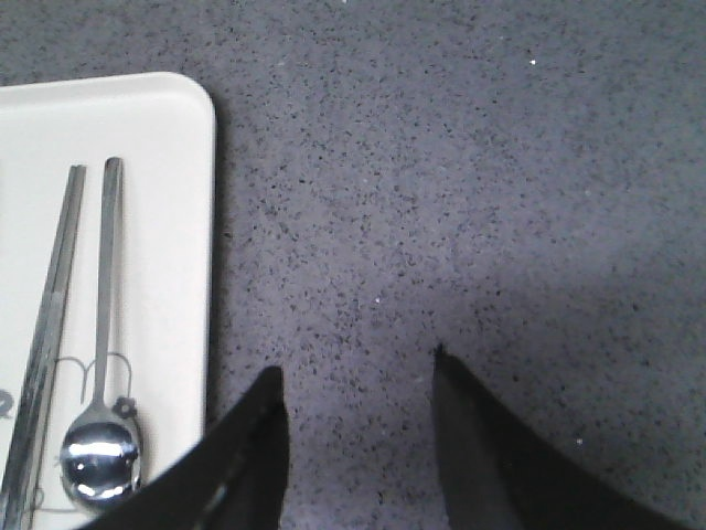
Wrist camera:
### What's the straight distance from the chopsticks located at (50,320) over to the spoon located at (102,441)? Use cm. Tell me briefly.
It comes to 7.1 centimeters.

### How far is the spoon located at (102,441) from where the picture was taken? Use cm. Tell me briefly.
Somewhere near 24.3 centimeters.

### If you stretched a string from the surface at (115,298) straight to the surface at (599,400), how long would it be? Use cm. Tell me briefly.
Approximately 23.7 centimeters.

